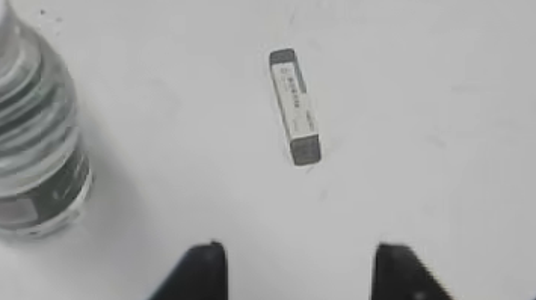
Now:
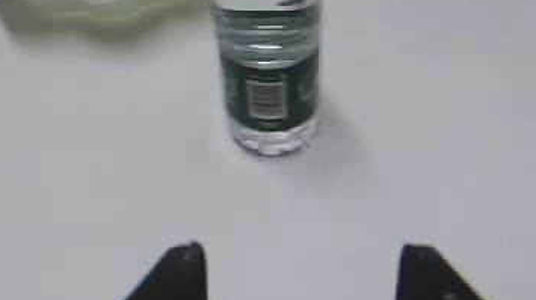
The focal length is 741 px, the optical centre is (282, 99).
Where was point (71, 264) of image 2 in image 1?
out of view
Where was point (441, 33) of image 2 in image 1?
[250, 34]
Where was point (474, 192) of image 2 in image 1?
[275, 268]
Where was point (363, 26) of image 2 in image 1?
[153, 24]
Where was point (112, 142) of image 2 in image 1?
out of view
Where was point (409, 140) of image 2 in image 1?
[205, 200]
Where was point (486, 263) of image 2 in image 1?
out of view
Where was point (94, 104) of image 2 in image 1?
out of view
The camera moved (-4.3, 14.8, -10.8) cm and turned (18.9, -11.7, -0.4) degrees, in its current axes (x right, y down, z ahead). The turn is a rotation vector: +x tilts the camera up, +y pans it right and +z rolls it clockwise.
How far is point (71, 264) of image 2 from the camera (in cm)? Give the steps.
Match in image 1: out of view, so can't triangulate
Estimated depth ≈ 39.8 cm
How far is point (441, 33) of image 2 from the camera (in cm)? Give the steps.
Match in image 1: (250, 34)
Lens distortion: small
With the camera's turn undone = (250, 34) rotated by (-18.9, 11.7, 0.4) degrees = (405, 284)
Disparity in y = 284 − 33 = 251 px
Pixels from centre = 284 − 99 = 185 px
Depth = (focal length × move down − pixels from centre × move ahead) / disparity = (741 × 14.8 − 185 × (-10.8)) / 251 = (10966.8 − (-1998)) / 251 = 12964.8 / 251 = 51.7 cm
